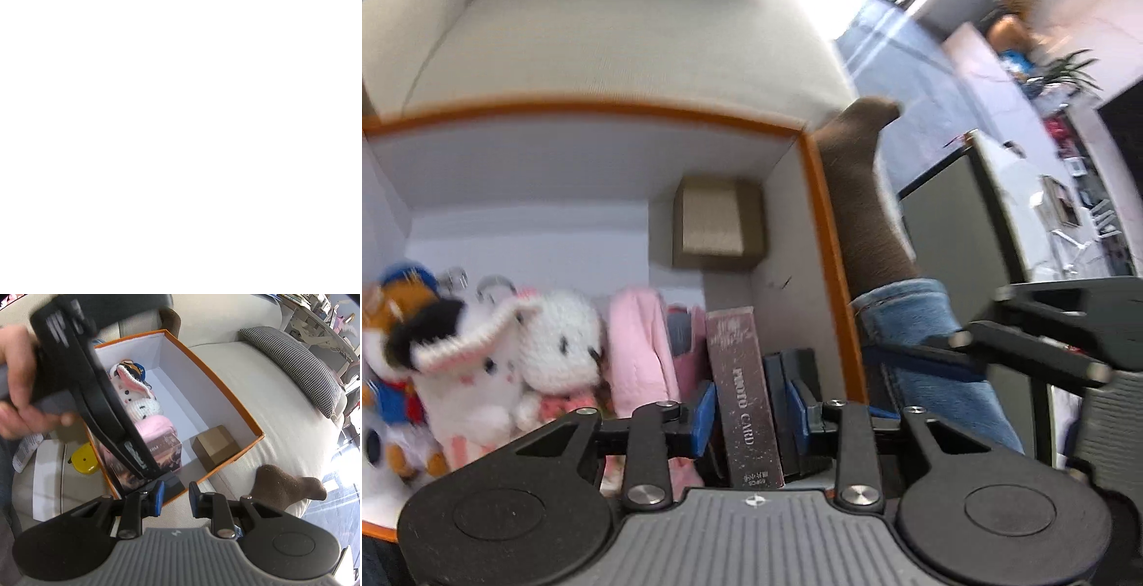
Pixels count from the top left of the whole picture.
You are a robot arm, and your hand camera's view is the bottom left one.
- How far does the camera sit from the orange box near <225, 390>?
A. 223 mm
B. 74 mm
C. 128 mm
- A
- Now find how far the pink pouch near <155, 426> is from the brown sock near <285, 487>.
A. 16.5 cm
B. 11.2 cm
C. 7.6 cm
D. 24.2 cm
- D
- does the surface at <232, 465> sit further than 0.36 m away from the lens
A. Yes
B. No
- B
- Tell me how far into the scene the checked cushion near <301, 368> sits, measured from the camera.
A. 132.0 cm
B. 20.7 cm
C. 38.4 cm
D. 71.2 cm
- C
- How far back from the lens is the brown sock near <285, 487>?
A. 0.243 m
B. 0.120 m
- A
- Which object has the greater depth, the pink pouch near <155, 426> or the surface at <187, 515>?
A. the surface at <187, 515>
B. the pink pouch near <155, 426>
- A
